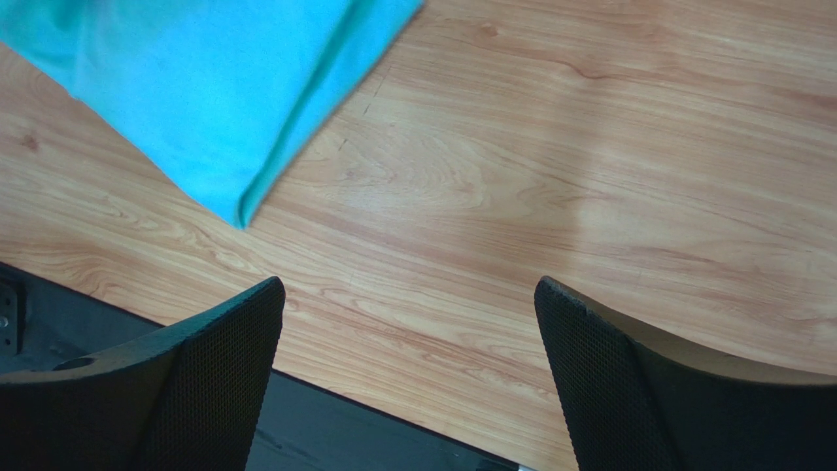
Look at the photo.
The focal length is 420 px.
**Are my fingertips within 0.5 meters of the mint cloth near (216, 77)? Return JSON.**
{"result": true}

